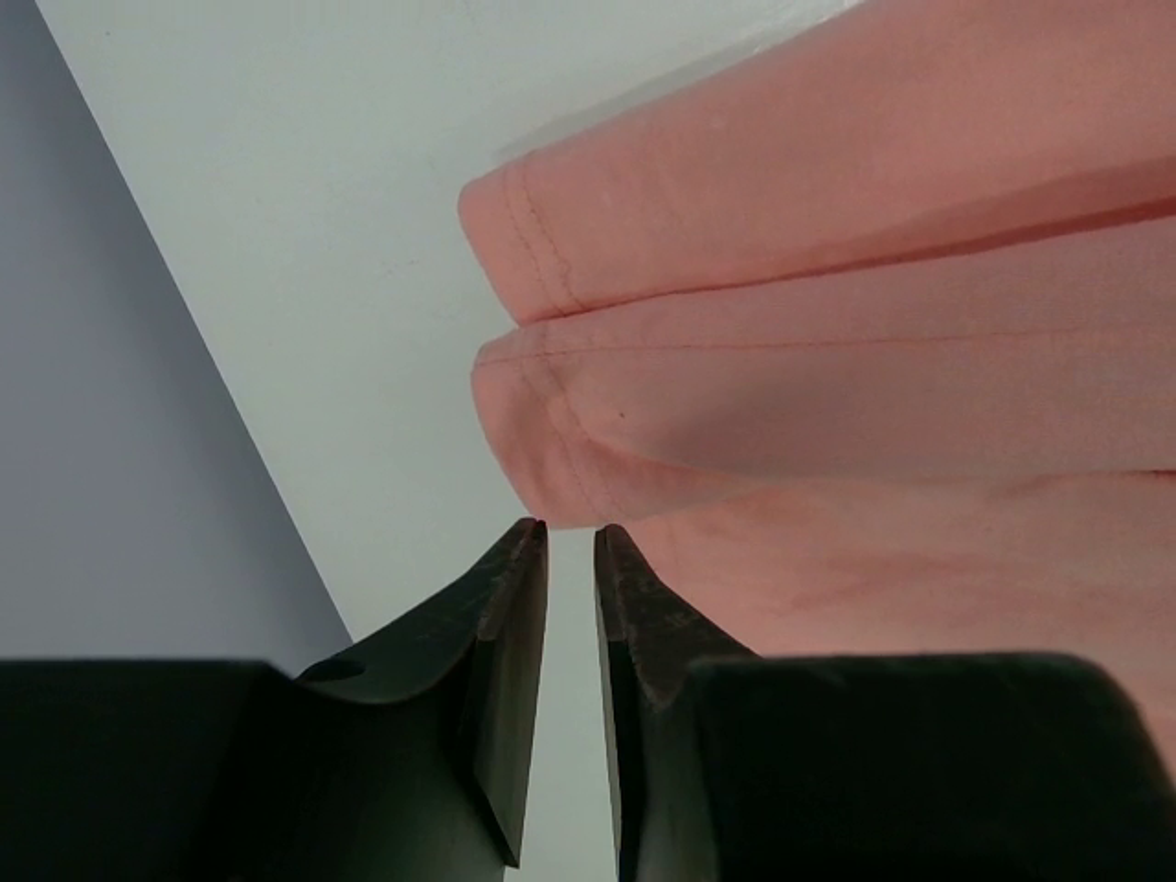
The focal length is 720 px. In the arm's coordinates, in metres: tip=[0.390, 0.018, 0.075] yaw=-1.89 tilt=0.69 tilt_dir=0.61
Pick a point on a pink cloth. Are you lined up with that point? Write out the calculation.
Pink cloth: at (842, 298)
Going straight down, the gripper lands at: (647, 462)
Offset right in the picture ≈ 0.040 m
Offset up in the picture ≈ 0.046 m
Picture right, in the arm's axes = (cos(yaw), sin(yaw)) = (cos(-1.89), sin(-1.89)) = (-0.314, -0.949)
Picture up, in the arm's axes = (-sin(yaw), cos(yaw)) = (0.949, -0.314)
Move = offset right × picture right + offset up × picture up = 0.040 × (-0.314, -0.949) + 0.046 × (0.949, -0.314) = (0.031, -0.052) m
Target = tip + move = (0.390, 0.018) + (0.031, -0.052) = (0.421, -0.034) m
Distance to move = √(0.031² + (-0.052)²) = 0.061 m
Lined up (within 0.02 m)? 0.061 ≥ 0.02, so no
